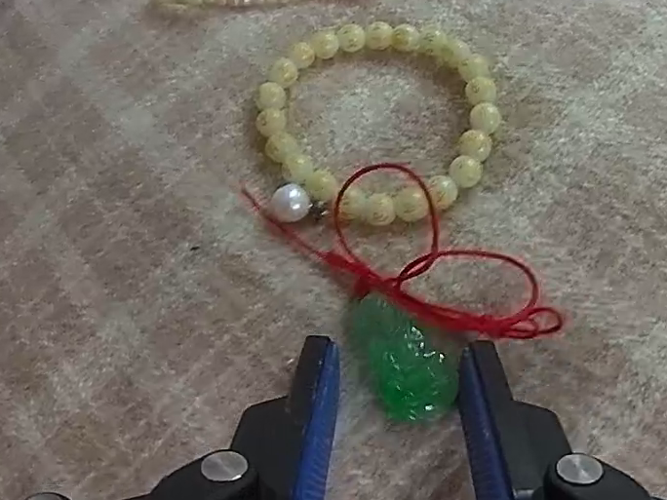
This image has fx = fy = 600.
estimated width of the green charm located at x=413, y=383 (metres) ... 0.015
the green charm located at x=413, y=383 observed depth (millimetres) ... 118
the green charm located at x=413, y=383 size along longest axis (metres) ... 0.030
